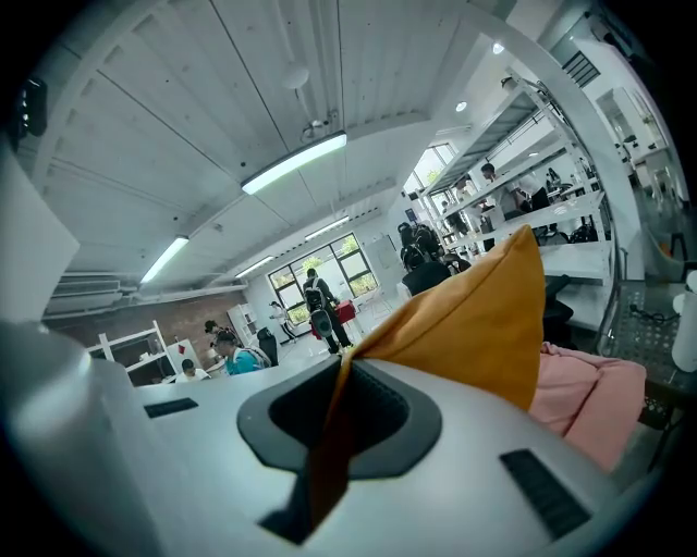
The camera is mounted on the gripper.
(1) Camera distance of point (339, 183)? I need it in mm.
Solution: 2873 millimetres.
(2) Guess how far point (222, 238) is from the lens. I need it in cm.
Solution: 262.9 centimetres.
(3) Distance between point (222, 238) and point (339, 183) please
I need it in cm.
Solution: 244.9 centimetres.
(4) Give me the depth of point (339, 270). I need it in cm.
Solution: 521.5 centimetres.
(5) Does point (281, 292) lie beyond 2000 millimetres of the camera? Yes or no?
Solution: Yes.
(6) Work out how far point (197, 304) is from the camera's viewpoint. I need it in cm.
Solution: 354.2 centimetres.
